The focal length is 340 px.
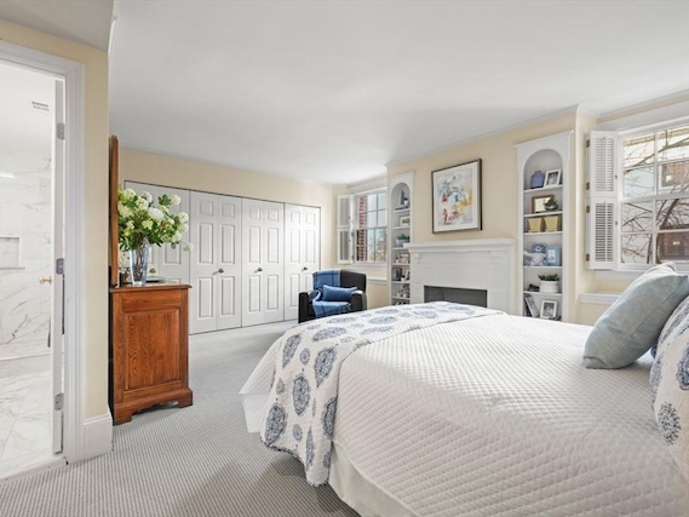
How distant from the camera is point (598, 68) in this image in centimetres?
257

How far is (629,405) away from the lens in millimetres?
912

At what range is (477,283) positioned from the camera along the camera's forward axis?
3.92 meters

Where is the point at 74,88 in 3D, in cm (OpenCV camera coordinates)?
(-144, -91, 180)

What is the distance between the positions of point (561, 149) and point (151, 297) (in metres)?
3.85

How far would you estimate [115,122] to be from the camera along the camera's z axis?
11.9 ft

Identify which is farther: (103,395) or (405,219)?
(405,219)

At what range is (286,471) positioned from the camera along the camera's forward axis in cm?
172

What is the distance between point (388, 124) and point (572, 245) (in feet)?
7.25

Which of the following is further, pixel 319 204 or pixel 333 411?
pixel 319 204

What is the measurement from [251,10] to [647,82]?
3.15m

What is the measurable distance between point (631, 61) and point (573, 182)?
3.51ft

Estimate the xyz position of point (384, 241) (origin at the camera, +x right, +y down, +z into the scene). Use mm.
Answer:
(683, -287, 5749)

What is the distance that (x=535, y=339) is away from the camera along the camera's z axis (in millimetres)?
1616

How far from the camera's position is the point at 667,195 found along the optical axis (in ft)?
10.0

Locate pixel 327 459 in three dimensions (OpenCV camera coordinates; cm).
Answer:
(-7, 85, 141)

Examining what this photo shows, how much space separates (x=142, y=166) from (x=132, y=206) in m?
2.57

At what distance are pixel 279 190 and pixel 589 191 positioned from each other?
4.33 meters

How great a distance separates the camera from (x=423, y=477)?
3.50 ft

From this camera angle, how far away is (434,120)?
3522 millimetres

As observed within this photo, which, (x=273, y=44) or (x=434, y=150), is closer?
(x=273, y=44)

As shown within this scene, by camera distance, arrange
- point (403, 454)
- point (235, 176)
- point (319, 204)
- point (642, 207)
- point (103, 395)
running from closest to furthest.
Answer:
1. point (403, 454)
2. point (103, 395)
3. point (642, 207)
4. point (235, 176)
5. point (319, 204)

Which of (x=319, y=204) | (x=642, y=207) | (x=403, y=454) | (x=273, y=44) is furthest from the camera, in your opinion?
(x=319, y=204)
